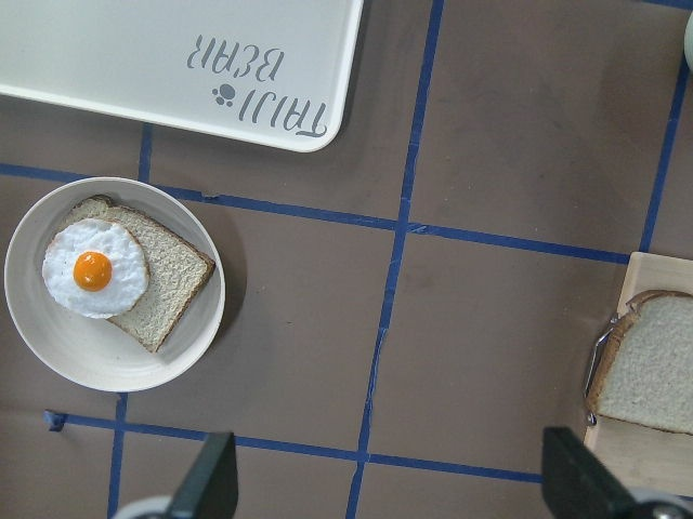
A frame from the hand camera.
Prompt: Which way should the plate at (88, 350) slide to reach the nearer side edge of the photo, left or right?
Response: left

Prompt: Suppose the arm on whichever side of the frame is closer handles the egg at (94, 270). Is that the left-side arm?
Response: yes

